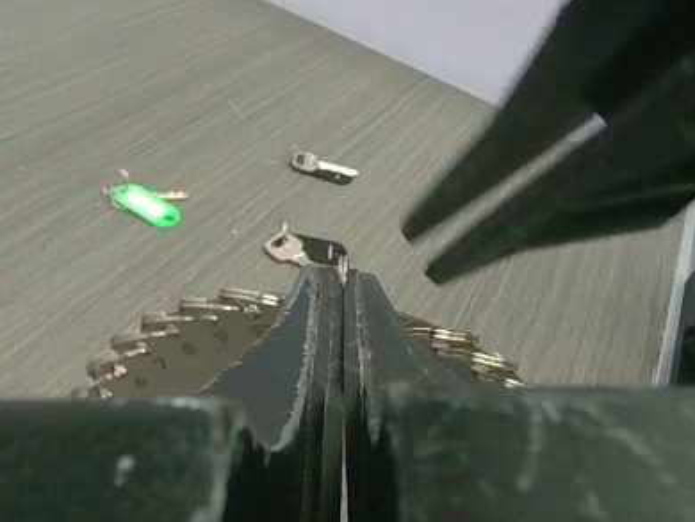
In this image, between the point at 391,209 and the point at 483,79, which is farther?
the point at 483,79

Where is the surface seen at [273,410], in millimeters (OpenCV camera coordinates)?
(-8, 16, 78)

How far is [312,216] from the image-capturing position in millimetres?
509

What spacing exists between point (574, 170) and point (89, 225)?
1.154ft

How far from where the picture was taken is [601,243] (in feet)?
1.90

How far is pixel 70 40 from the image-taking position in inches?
24.33

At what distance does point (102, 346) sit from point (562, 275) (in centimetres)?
33.2

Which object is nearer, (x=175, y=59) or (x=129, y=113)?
(x=129, y=113)

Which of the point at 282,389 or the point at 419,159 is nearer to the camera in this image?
the point at 282,389

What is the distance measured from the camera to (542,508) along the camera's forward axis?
0.03 metres

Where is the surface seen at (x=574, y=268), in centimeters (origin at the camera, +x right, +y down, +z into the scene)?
(17.6, 0.5, 54.1)

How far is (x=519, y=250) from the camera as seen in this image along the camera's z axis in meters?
0.19

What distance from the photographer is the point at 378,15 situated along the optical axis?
781mm

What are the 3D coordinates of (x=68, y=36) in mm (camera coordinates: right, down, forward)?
(-254, -205, 624)

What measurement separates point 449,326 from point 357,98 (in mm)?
296

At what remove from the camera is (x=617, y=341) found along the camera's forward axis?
19.23 inches

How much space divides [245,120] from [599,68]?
1.491 ft

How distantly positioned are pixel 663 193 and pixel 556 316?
313mm

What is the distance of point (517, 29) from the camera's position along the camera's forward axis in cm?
71.5

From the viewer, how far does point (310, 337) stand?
0.347 ft

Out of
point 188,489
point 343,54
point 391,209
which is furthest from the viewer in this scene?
point 343,54

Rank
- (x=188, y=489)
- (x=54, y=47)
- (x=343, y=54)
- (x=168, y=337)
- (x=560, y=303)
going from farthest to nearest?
1. (x=343, y=54)
2. (x=54, y=47)
3. (x=560, y=303)
4. (x=168, y=337)
5. (x=188, y=489)

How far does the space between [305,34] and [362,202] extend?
0.30 m
